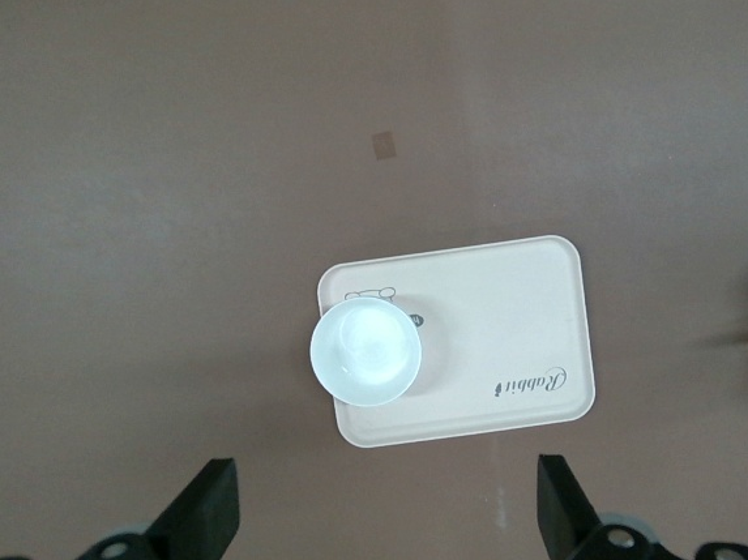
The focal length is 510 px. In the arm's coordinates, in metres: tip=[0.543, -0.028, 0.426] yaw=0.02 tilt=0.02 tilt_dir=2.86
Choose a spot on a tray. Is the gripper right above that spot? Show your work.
Tray: at (498, 308)
Spot straight below the gripper: (422, 297)
Gap right in the picture ≈ 0.089 m
Gap up in the picture ≈ -0.015 m
Picture right, in the arm's axes = (cos(yaw), sin(yaw)) = (cos(0.02), sin(0.02)) = (1.000, 0.020)
Picture up, in the arm's axes = (-sin(yaw), cos(yaw)) = (-0.020, 1.000)
Move = gap right · picture right + gap up · picture up = 0.089 · (1.000, 0.020) + (-0.015) · (-0.020, 1.000) = (0.089, -0.013) m
New position = tip + move = (0.543, -0.028) + (0.089, -0.013) = (0.632, -0.041) m
Distance to move = √(0.089² + (-0.013)²) = 0.090 m
Lined up (within 0.02 m)? 0.090 ≥ 0.02, so no
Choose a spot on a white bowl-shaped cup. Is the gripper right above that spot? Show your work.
White bowl-shaped cup: at (367, 341)
Spot straight below the gripper: (422, 297)
Gap right in the picture ≈ -0.063 m
Gap up in the picture ≈ -0.047 m
Picture right, in the arm's axes = (cos(yaw), sin(yaw)) = (cos(0.02), sin(0.02)) = (1.000, 0.020)
Picture up, in the arm's axes = (-sin(yaw), cos(yaw)) = (-0.020, 1.000)
Move = gap right · picture right + gap up · picture up = -0.063 · (1.000, 0.020) + (-0.047) · (-0.020, 1.000) = (-0.062, -0.048) m
New position = tip + move = (0.543, -0.028) + (-0.062, -0.048) = (0.481, -0.076) m
Distance to move = √((-0.062)² + (-0.048)²) = 0.078 m
Lined up (within 0.02 m)? 0.078 ≥ 0.02, so no
